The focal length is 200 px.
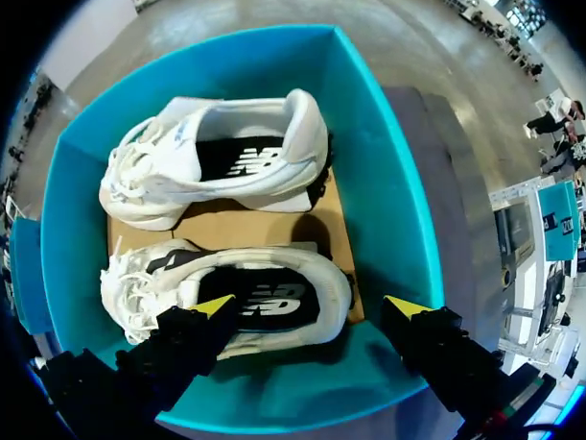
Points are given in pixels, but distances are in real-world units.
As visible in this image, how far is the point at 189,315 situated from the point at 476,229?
38.5 cm

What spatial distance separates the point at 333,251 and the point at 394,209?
0.114 meters

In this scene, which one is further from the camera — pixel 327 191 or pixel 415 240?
pixel 327 191

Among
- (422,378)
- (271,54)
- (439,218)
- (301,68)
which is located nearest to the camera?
(422,378)

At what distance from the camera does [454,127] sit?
0.264 metres

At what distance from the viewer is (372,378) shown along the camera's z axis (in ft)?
0.332

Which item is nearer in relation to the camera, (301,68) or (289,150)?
(289,150)

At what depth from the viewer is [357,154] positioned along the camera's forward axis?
15.6 cm

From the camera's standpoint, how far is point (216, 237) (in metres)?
0.222

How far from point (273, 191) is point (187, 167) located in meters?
0.067

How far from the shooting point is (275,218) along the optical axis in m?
0.226

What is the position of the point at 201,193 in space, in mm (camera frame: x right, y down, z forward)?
(-66, -19, 134)

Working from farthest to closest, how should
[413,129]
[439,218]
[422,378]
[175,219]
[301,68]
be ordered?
[413,129], [439,218], [175,219], [301,68], [422,378]

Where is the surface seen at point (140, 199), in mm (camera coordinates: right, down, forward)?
(-146, -20, 152)

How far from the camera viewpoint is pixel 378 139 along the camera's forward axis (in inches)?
4.61

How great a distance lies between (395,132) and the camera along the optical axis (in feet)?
0.332

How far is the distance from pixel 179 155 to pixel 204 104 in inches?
2.16

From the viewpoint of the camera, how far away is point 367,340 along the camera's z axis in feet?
0.511

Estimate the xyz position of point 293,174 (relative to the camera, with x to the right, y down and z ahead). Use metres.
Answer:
(0.000, -0.032, 0.141)

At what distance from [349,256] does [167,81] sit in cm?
27.9

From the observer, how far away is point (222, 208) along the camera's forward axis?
22.6 centimetres

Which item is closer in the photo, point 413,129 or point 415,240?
point 415,240

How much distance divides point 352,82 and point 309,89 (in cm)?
9.4
